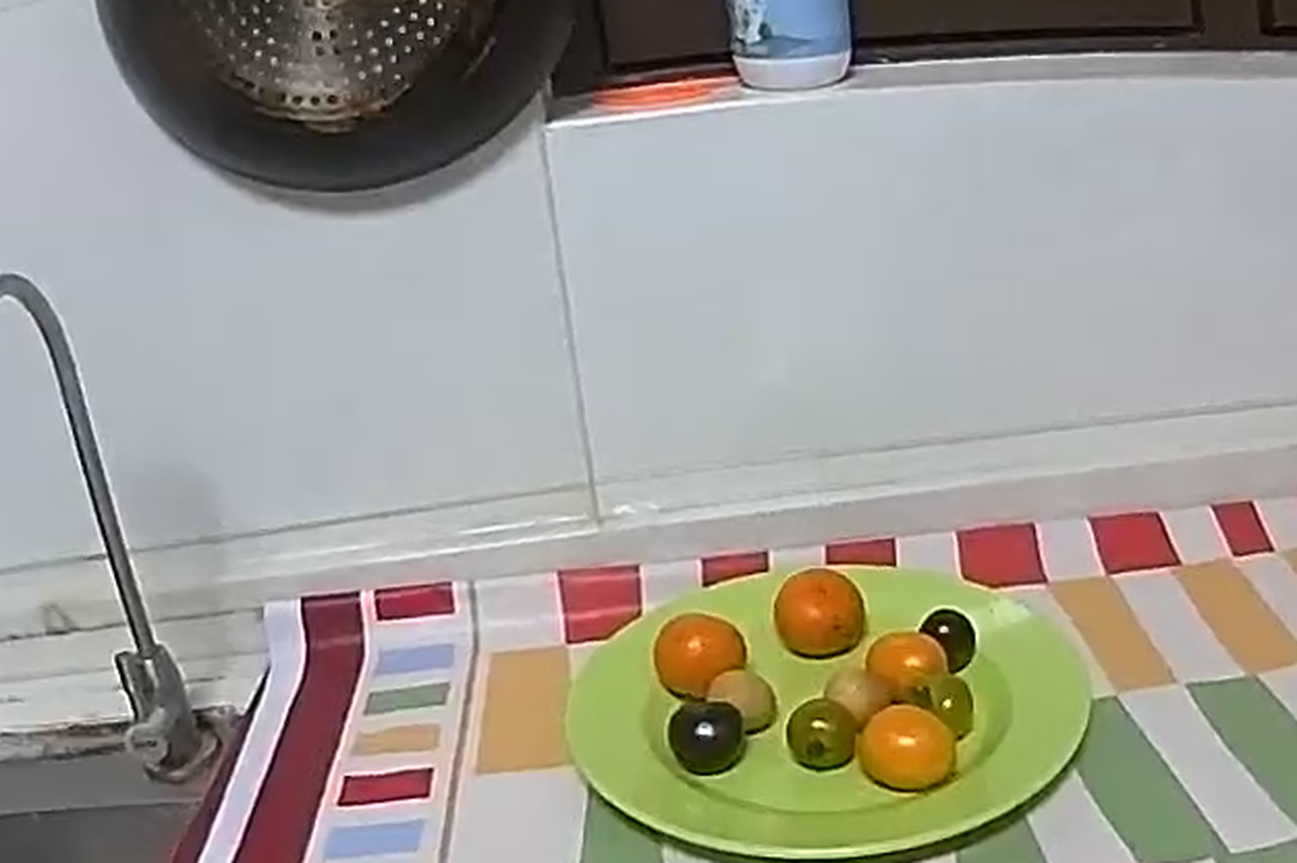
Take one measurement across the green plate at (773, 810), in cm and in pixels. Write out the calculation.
Physical size ≈ 21.5 cm
Edge pixels: (567, 716), (1086, 716)
Size in pixels = 1086 − 567 = 519 px
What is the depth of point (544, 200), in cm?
58.7
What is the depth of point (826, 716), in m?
0.493
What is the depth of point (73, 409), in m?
0.525
